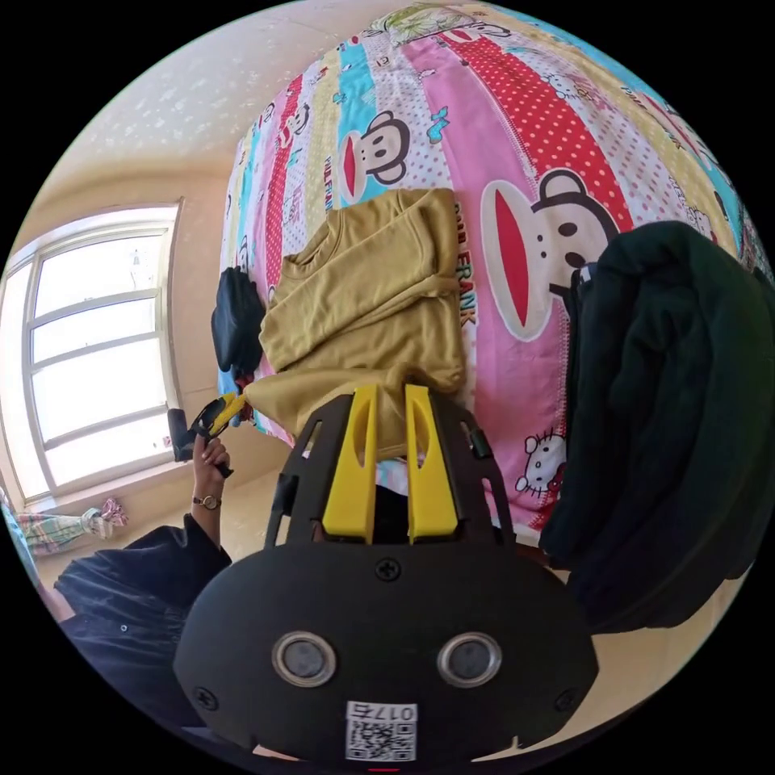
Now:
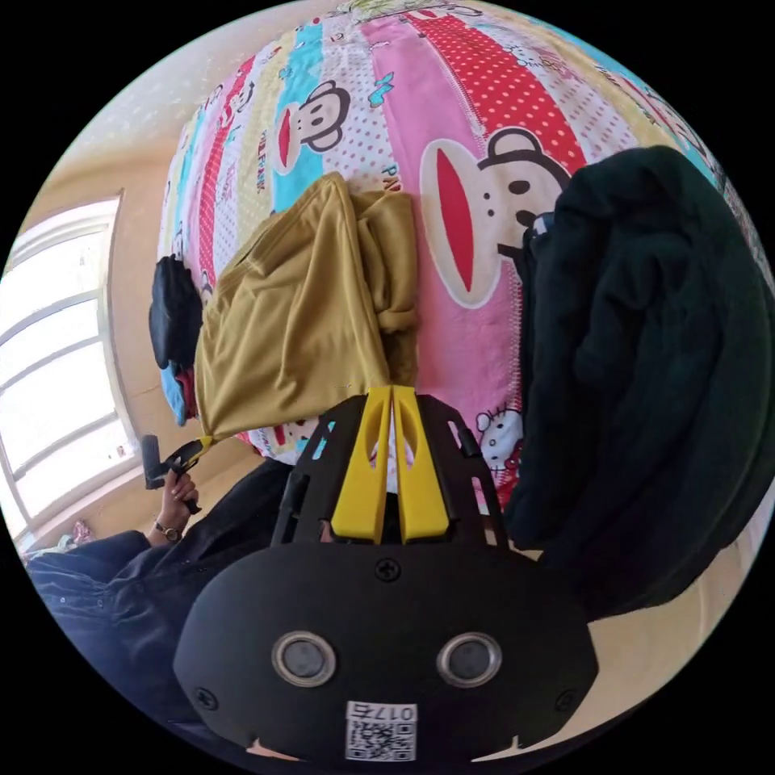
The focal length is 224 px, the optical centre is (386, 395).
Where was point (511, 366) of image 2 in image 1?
[559, 395]
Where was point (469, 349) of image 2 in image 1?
[522, 377]
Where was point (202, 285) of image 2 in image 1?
[268, 299]
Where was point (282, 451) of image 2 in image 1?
hidden
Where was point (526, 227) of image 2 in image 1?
[574, 268]
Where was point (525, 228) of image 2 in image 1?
[573, 268]
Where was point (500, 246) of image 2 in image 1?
[552, 286]
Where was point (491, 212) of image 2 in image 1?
[543, 254]
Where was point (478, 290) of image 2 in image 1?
[532, 325]
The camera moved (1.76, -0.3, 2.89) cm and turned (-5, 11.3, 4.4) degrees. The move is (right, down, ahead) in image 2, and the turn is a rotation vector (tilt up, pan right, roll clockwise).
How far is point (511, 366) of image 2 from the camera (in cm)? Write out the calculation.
Match in image 1: (559, 395)
Lens distortion: too large to triangulate
Estimated depth ≈ 18.6 cm
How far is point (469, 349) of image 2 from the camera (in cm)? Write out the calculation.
Match in image 1: (522, 377)
Lens distortion: too large to triangulate
Estimated depth ≈ 19.7 cm
